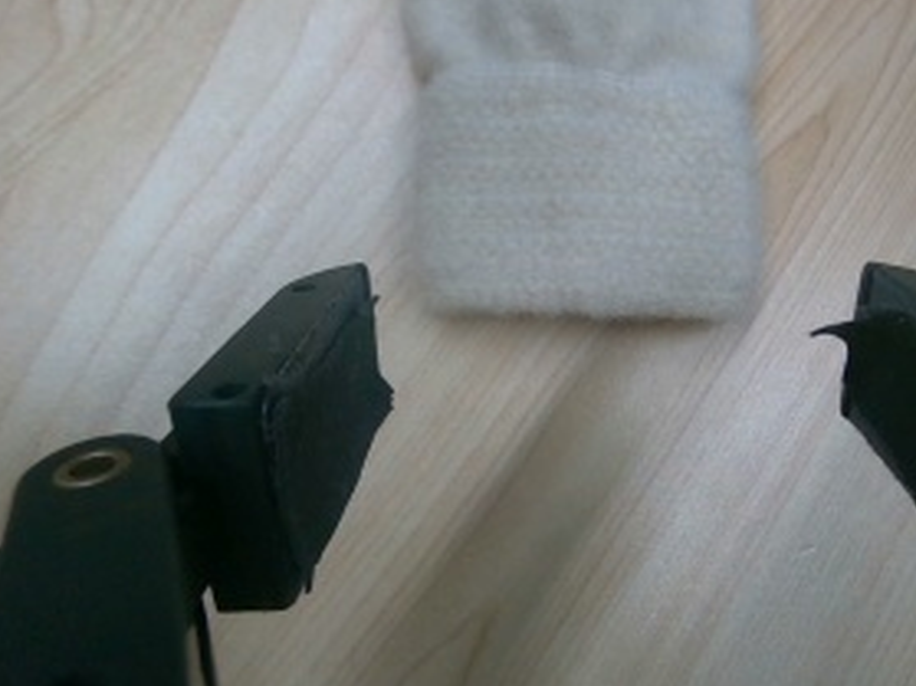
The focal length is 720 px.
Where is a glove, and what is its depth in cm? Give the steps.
Location: (586, 178)
Edges: (421, 124), (746, 124)
Size in pixels = 746 − 421 = 325 px
Physical size ≈ 7.3 cm
Depth = focal length × physical size / size in pixels = 720 × 7.3 / 325 = 16.2 cm
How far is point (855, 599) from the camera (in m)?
0.15
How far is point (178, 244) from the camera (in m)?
0.15
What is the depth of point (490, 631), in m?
0.14
